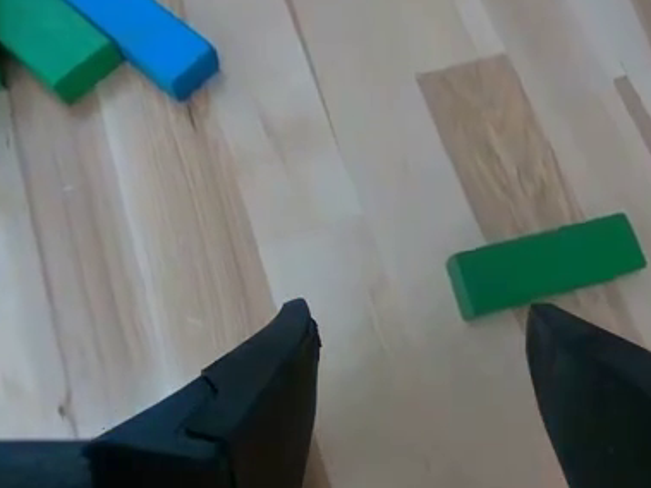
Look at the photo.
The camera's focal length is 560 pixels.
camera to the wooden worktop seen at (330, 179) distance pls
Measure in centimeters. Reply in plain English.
In camera coordinates, the wooden worktop seen at (330, 179) has a depth of 22.8 cm.
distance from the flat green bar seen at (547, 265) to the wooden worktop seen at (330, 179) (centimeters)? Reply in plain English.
A string stretched from the flat green bar seen at (547, 265) to the wooden worktop seen at (330, 179) would measure 9.2 cm.
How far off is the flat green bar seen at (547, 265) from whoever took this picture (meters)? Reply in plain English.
The distance from the camera to the flat green bar seen at (547, 265) is 0.206 m.
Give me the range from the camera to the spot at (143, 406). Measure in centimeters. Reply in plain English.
The distance from the camera to the spot at (143, 406) is 20.0 cm.
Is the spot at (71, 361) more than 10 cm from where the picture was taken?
yes
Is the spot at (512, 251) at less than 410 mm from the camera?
yes
